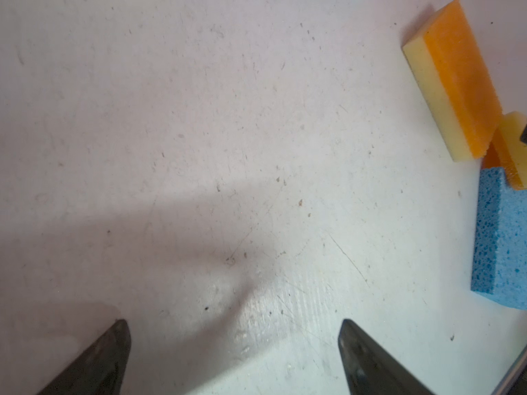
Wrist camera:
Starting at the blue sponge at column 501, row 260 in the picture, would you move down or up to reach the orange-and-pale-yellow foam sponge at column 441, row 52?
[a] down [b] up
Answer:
b
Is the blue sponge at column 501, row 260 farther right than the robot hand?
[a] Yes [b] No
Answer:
a
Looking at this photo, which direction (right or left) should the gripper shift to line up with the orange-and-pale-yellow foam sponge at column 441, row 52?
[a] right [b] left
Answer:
a
